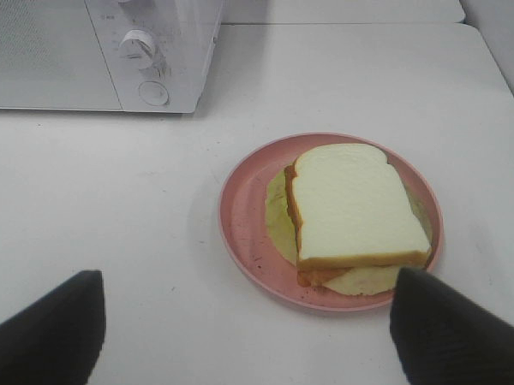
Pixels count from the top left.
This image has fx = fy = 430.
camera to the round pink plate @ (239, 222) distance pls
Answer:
Roughly 434 millimeters.
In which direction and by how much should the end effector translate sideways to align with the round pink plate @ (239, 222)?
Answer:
3 millimeters to the left, roughly.
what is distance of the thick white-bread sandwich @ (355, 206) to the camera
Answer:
Looks like 381 millimeters.
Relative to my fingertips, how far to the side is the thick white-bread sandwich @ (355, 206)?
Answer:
For the thick white-bread sandwich @ (355, 206): 101 millimeters to the right.
